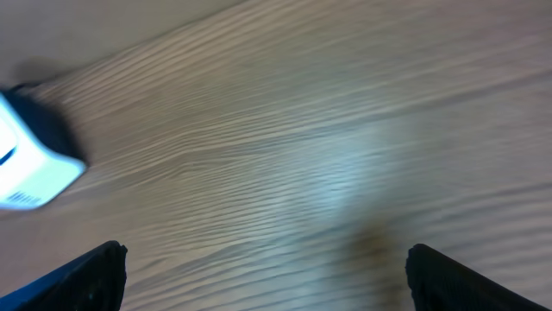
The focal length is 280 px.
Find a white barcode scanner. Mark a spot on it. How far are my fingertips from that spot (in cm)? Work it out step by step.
Where the fingertips would meet: at (273, 257), depth ~ 9.5 cm
White barcode scanner: at (43, 164), depth ~ 28.9 cm
Ahead = object depth - fingertip depth = 28.9 - 9.5 = 19.4 cm
Right of the fingertips ~ -24.0 cm
Down from the fingertips ~ -2.4 cm
Distance = sqrt(ahead**2 + right**2 + down**2) = sqrt(19.4**2 + (-24.0)**2 + (-2.4)**2) = 31.0 cm
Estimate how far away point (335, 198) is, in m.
0.25
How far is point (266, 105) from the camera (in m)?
0.28
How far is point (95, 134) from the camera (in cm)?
34.1
